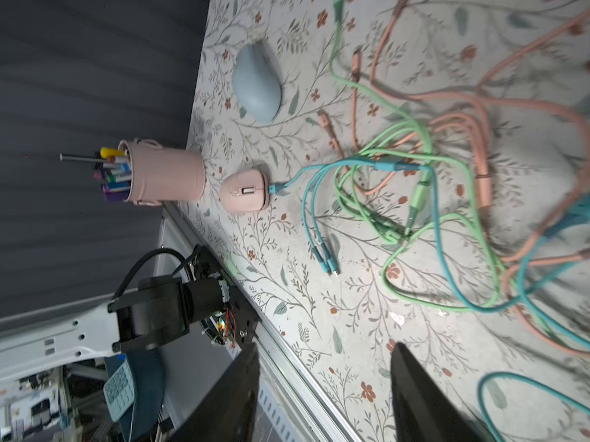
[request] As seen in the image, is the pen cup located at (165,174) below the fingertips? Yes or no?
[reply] No
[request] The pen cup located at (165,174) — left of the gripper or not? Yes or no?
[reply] Yes
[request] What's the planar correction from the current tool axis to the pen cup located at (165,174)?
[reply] 0.281 metres to the left, 0.040 metres down
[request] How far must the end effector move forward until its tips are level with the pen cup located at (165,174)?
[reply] ~0.344 metres
